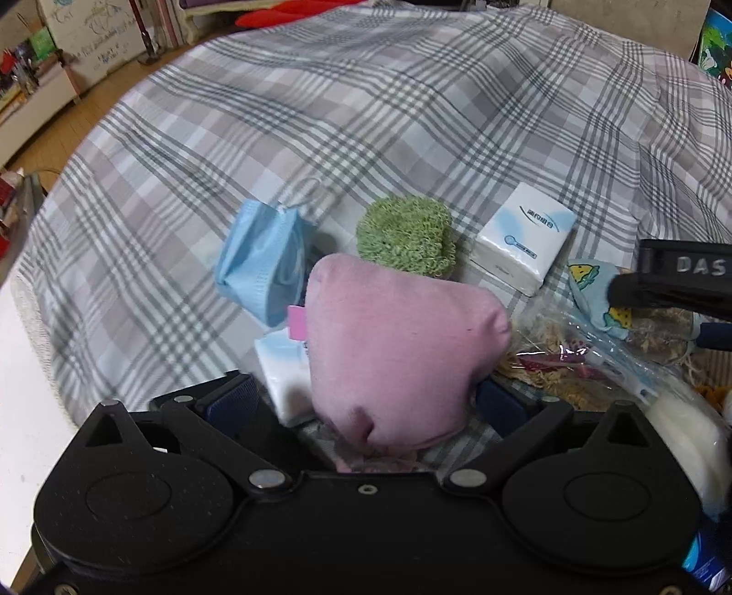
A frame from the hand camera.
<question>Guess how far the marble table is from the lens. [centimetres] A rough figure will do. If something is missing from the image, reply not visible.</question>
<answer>not visible</answer>
<question>is there a plaid bedcover here</question>
<answer>yes</answer>
<question>Camera distance of the folded blue face mask (centimetres)? A rough figure will do. If something is missing from the image, reply not visible.</question>
<answer>18 cm</answer>
